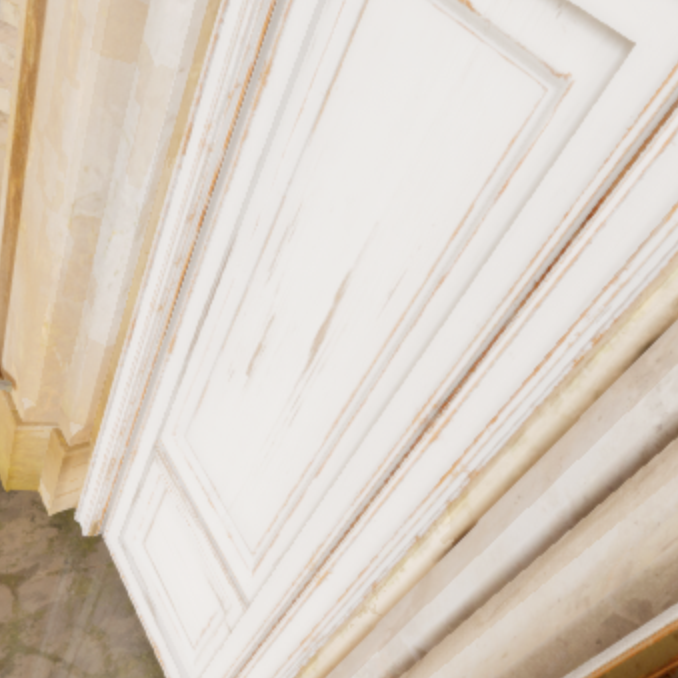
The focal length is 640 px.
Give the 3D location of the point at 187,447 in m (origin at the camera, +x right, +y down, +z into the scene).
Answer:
(-0.67, 0.46, 2.88)

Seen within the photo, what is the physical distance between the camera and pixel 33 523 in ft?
12.0

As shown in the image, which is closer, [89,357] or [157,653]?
[89,357]

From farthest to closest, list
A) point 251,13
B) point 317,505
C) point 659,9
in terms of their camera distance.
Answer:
1. point 317,505
2. point 251,13
3. point 659,9

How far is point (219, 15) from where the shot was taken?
188 centimetres

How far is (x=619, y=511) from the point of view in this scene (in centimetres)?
108

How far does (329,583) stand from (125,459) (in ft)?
5.37

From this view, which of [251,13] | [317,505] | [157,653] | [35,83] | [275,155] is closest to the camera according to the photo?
[251,13]

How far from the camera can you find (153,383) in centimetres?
292

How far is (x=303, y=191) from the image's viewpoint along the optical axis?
198 centimetres

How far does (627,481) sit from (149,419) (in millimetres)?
2328

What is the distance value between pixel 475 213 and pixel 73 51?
1.55m

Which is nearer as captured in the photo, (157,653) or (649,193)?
(649,193)

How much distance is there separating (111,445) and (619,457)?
2.58m

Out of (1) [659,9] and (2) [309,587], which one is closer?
(1) [659,9]

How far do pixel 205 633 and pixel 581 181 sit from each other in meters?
2.71

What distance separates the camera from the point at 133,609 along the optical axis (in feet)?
11.7

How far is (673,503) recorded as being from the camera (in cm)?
96

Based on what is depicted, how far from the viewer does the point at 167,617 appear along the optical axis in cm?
335

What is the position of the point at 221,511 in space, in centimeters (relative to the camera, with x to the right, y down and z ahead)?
(-49, 70, 274)

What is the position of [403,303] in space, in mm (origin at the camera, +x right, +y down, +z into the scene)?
(177, -105, 1759)

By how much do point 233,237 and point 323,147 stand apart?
1.76 ft

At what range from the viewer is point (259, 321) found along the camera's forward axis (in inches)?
90.2
